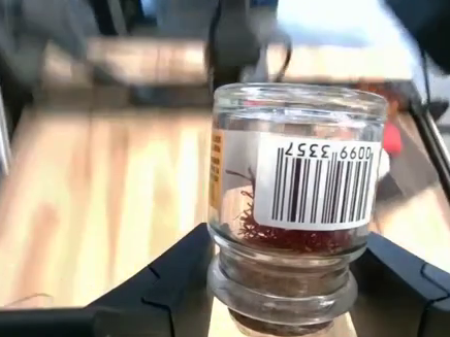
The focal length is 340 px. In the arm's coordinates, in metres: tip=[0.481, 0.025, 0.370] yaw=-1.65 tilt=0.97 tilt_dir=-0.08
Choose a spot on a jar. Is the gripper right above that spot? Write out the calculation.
Jar: pixel (298, 132)
Where the gripper would land: (282, 241)
Gap right in the image ≈ -0.001 m
Gap up in the image ≈ 0.000 m
Image right, in the arm's axes = (cos(yaw), sin(yaw)) = (cos(-1.65), sin(-1.65)) = (-0.079, -0.997)
Image up, in the arm's axes = (-sin(yaw), cos(yaw)) = (0.997, -0.079)
Move = gap right × image right + gap up × image up = -0.001 × (-0.079, -0.997) + 0.000 × (0.997, -0.079) = (0.000, 0.001) m
New position = tip + move = (0.481, 0.025) + (0.000, 0.001) = (0.481, 0.026) m
Distance to move = √(0.000² + 0.001²) = 0.001 m
Lined up (within 0.02 m)? 0.001 < 0.02, so yes
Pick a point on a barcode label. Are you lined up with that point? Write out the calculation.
Barcode label: pixel (317, 173)
Where the gripper would land: (282, 241)
Gap right in the image ≈ 0.003 m
Gap up in the image ≈ -0.007 m, after correcting for the viewing angle (in raw pixels, the point is above the landing spot)
Image right, in the arm's axes = (cos(yaw), sin(yaw)) = (cos(-1.65), sin(-1.65)) = (-0.079, -0.997)
Image up, in the arm's axes = (-sin(yaw), cos(yaw)) = (0.997, -0.079)
Move = gap right × image right + gap up × image up = 0.003 × (-0.079, -0.997) + (-0.007) × (0.997, -0.079) = (-0.007, -0.002) m
New position = tip + move = (0.481, 0.025) + (-0.007, -0.002) = (0.474, 0.023) m
Distance to move = √((-0.007)² + (-0.002)²) = 0.007 m
Lined up (within 0.02 m)? 0.007 < 0.02, so yes
